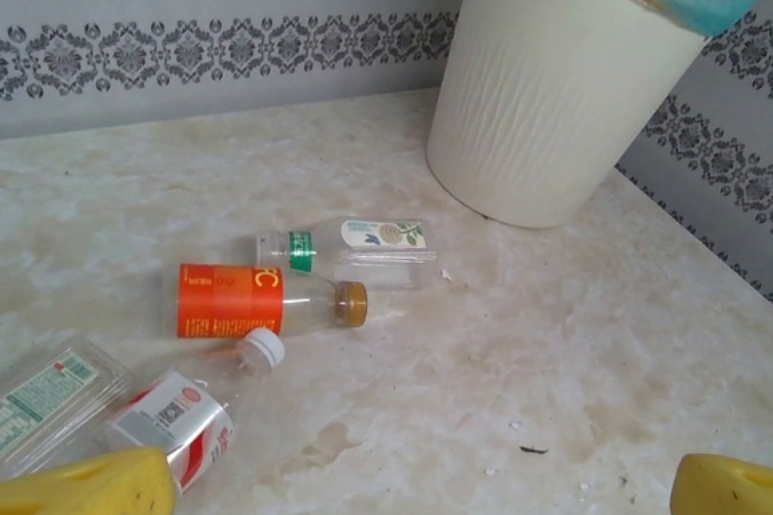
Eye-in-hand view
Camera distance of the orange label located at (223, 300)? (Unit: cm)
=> 38.9 centimeters, roughly.
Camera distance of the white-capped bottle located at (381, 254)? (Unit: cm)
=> 47.1 centimeters, roughly.
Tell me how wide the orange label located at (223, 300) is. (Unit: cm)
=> 7.4 centimeters
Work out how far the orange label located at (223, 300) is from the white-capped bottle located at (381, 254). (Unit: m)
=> approx 0.144 meters
